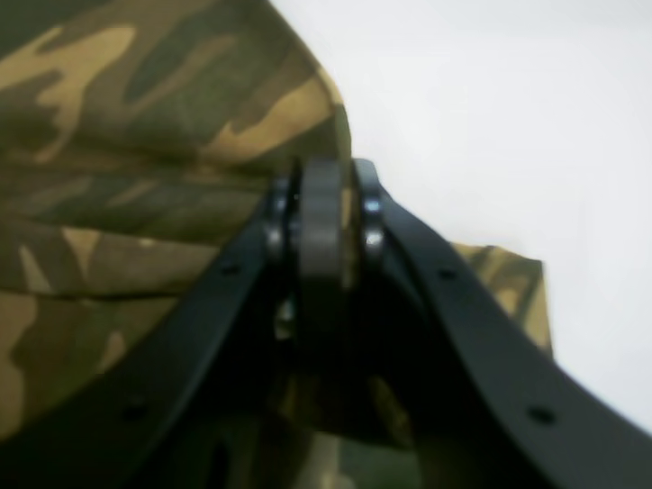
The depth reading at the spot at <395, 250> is 0.091 m.
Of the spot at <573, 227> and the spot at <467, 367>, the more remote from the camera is the spot at <573, 227>.
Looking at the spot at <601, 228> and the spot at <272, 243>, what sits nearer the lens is the spot at <272, 243>.
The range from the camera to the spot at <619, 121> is 0.147 m.
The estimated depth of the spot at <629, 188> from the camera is 0.148 m.
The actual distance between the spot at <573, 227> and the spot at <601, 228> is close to 0.009 m.
